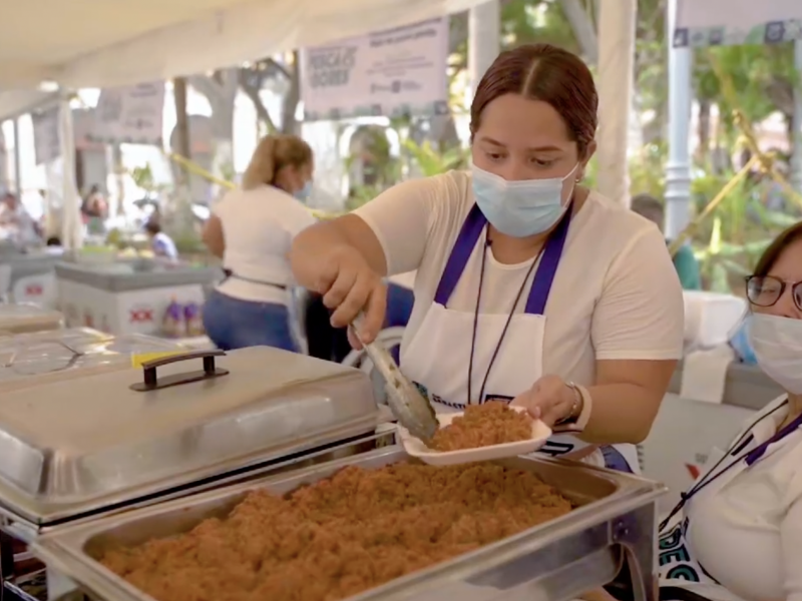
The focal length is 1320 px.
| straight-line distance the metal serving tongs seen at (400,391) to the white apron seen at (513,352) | 1.1ft |
